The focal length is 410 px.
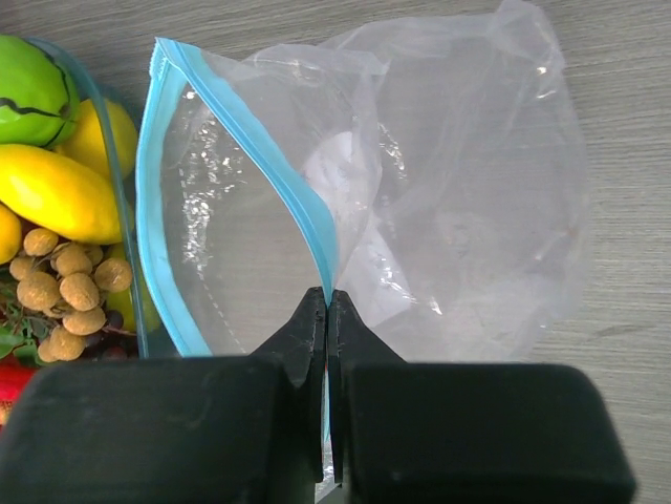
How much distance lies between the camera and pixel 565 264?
0.305 metres

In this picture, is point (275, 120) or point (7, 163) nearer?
point (7, 163)

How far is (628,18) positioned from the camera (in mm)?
264

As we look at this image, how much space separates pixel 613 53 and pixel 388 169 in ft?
0.553

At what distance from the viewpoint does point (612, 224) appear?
290 mm

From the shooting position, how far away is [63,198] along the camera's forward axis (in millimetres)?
290

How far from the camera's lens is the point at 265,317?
0.397 m

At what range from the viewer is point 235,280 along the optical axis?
0.400m

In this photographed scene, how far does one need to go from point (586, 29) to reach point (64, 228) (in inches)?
15.52

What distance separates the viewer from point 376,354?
0.286 ft

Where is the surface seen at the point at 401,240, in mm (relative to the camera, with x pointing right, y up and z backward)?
(53, 9, -341)

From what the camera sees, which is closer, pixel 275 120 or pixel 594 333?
pixel 594 333

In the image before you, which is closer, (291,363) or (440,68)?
(291,363)

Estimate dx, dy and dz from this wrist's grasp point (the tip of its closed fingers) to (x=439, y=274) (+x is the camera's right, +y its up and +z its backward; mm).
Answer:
(87, -1, -189)

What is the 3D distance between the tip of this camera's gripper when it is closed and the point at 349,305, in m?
0.024

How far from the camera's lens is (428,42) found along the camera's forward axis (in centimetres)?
30.3

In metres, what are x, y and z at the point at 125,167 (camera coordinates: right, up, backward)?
(-0.187, 0.074, -0.360)

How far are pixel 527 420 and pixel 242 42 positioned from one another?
0.381 m

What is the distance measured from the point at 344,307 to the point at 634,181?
26.5 cm

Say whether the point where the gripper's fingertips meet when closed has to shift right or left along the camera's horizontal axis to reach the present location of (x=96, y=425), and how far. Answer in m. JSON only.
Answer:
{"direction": "left", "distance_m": 0.016}

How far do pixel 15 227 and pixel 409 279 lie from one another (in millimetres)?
308

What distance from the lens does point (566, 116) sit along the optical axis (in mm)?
285

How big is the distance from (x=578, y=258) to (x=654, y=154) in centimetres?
8.4

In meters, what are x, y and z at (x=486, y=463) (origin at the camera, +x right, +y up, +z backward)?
(0.011, -0.016, -0.030)

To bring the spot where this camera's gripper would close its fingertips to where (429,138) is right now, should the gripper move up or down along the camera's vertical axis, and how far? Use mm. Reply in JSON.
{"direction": "up", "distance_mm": 106}

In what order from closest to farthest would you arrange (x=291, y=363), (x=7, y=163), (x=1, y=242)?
(x=291, y=363)
(x=7, y=163)
(x=1, y=242)

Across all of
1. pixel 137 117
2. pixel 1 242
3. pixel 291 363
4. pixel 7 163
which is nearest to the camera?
pixel 291 363
